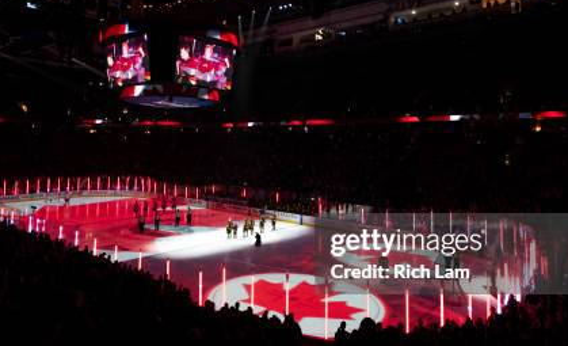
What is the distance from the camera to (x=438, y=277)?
1508cm

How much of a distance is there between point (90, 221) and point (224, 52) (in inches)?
508

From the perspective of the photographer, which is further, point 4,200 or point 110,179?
point 110,179

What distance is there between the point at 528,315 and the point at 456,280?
22.1 feet

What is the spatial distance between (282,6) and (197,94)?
20831 mm

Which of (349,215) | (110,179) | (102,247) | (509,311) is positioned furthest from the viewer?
(110,179)

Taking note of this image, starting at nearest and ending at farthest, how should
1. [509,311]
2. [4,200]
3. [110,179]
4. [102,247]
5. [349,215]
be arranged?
[509,311] → [102,247] → [349,215] → [4,200] → [110,179]

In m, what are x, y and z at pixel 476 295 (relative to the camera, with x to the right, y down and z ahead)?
(5.75, 3.68, 13.91)

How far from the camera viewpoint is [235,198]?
3157 centimetres

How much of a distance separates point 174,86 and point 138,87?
1.59 m

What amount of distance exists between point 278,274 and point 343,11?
24509 mm

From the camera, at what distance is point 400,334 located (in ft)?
20.6

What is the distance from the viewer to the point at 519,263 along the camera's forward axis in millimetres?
15570

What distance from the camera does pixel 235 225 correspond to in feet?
71.4

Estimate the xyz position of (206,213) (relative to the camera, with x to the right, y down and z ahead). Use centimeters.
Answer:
(-530, 277, 2937)

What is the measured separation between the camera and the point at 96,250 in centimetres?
1726

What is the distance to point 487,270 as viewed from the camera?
636 inches

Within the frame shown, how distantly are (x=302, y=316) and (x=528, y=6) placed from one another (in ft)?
67.9

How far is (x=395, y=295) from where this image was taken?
1383 cm

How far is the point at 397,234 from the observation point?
21033 millimetres

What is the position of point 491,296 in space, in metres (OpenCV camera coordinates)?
(6.03, 3.62, 13.58)

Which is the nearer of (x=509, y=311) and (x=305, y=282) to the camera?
(x=509, y=311)

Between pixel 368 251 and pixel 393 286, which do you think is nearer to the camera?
pixel 393 286
